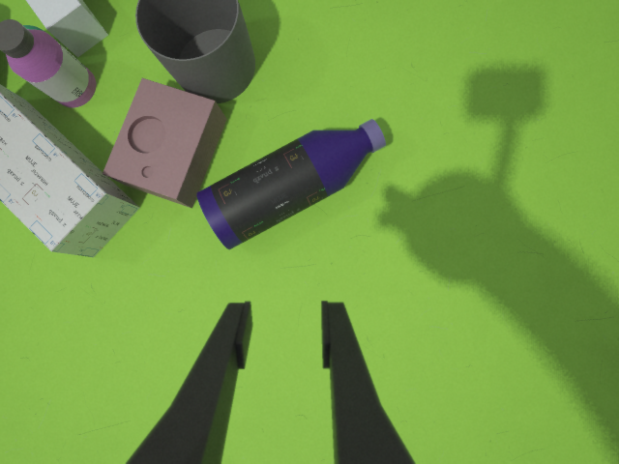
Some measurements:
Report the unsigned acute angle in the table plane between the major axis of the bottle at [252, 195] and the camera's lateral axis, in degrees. 28
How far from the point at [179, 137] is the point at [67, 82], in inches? 5.4
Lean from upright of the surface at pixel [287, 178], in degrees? 79
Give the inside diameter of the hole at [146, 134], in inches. 1.5
